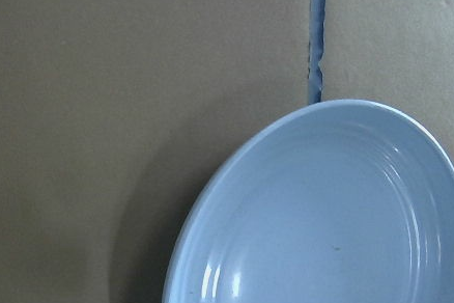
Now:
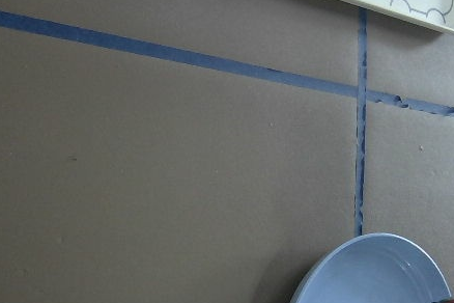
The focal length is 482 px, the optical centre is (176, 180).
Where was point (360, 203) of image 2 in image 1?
[318, 55]
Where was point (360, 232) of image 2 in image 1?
[317, 101]
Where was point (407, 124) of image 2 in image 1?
out of view
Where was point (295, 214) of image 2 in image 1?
[198, 73]
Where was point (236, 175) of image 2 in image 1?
[71, 1]
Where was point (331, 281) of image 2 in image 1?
[264, 185]
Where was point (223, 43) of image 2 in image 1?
out of view
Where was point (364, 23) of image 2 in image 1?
out of view
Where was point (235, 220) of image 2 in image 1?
[75, 86]
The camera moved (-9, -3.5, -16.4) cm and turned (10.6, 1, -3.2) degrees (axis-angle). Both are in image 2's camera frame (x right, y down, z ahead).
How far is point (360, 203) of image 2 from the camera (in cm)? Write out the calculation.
Same point in image 1: (318, 55)
Lens distortion: small
Corrected for the turn = (318, 55) rotated by (-10.6, -1, 3.2) degrees = (309, 155)
Parallax in x = 309 − 360 = -51 px
Pixels from centre = 309 − 176 = 133 px
Depth = (focal length × move right − pixels from centre × move ahead) / parallax = (482 × (-9) − 133 × (-16.4)) / (-51) = (-4338 − (-2181.2)) / (-51) = -2156.8 / (-51) = 42.3 cm
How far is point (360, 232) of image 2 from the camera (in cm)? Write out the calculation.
Same point in image 1: (317, 101)
Lens distortion: small
Corrected for the turn = (317, 101) rotated by (-10.6, -1, 3.2) degrees = (308, 199)
Parallax in x = 308 − 360 = -52 px
Pixels from centre = 308 − 176 = 132 px
Depth = (focal length × move right − pixels from centre × move ahead) / parallax = (482 × (-9) − 132 × (-16.4)) / (-52) = (-4338 − (-2164.8)) / (-52) = -2173.2 / (-52) = 41.8 cm
